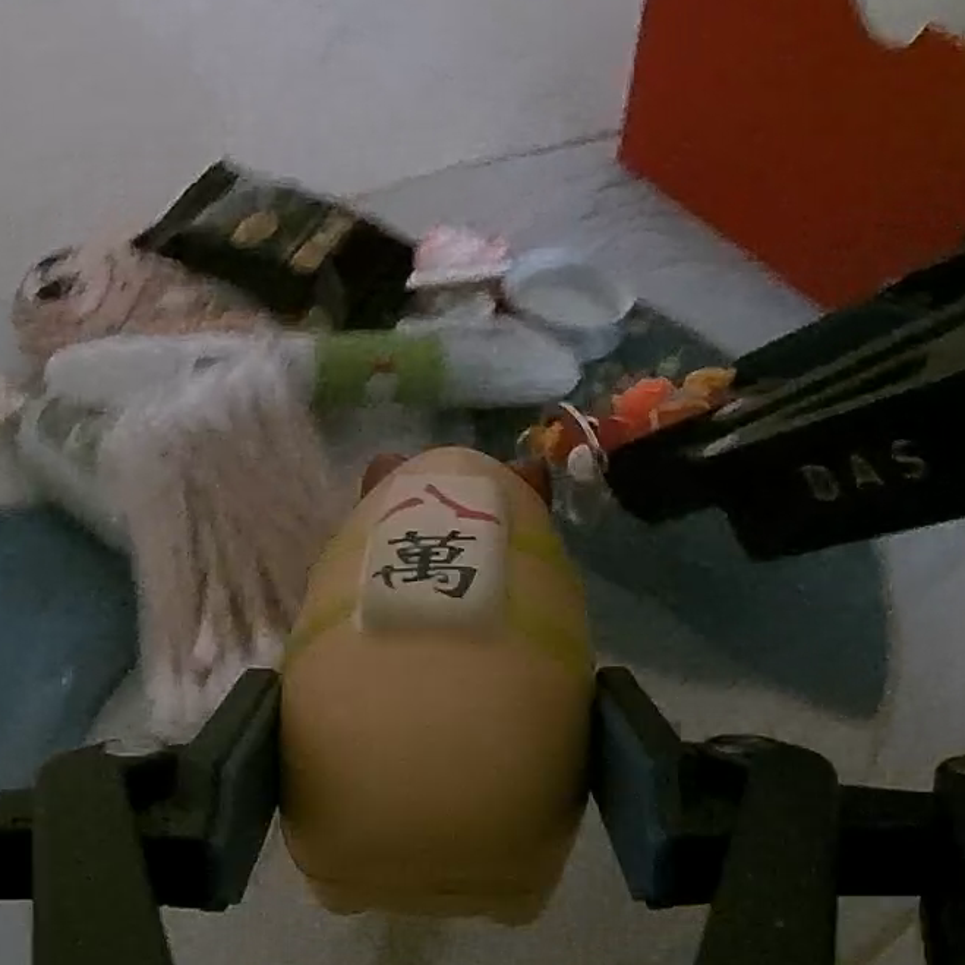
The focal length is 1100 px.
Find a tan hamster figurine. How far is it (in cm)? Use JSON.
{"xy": [442, 649], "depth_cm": 13.2}
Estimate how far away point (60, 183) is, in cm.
38.1
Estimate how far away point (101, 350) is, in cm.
25.9
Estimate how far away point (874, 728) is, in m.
0.233
